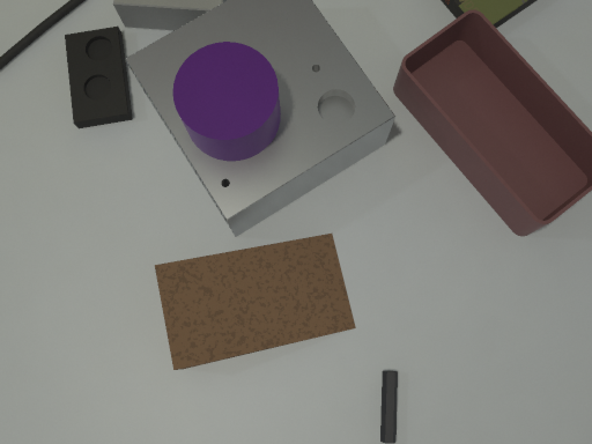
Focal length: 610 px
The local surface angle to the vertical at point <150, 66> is 90 degrees.
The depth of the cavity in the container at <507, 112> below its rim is 33 mm.
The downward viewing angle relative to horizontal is 77 degrees.
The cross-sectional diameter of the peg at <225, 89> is 53 mm.
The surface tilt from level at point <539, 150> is 0 degrees.
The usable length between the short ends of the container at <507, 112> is 123 mm.
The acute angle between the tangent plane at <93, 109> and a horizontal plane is 0 degrees.
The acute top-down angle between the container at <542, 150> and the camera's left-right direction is 53 degrees.
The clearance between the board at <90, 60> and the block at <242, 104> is 10 mm.
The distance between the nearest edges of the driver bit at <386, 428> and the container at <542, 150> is 111 mm.
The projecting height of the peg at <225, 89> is 34 mm.
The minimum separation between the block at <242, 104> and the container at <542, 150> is 25 mm.
